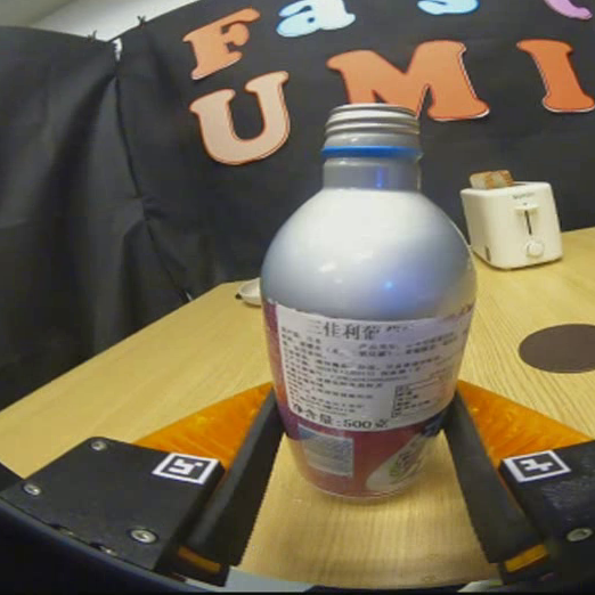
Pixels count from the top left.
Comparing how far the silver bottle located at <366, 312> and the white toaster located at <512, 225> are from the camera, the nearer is the silver bottle.
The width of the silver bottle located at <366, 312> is 6.1 cm.
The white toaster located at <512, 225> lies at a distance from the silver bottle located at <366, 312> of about 55.1 cm.
